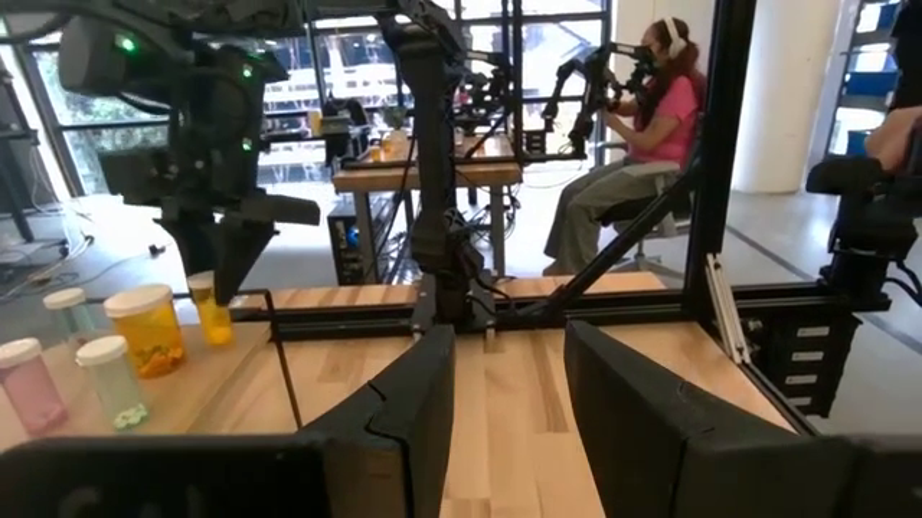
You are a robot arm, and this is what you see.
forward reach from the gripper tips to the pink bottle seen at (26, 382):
0.16 m
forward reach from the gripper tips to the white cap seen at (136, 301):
0.23 m
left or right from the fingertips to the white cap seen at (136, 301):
left
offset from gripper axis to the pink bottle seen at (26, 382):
0.30 m to the left; 0.12 m down
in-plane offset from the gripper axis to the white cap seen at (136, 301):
0.27 m to the left; 0.09 m down
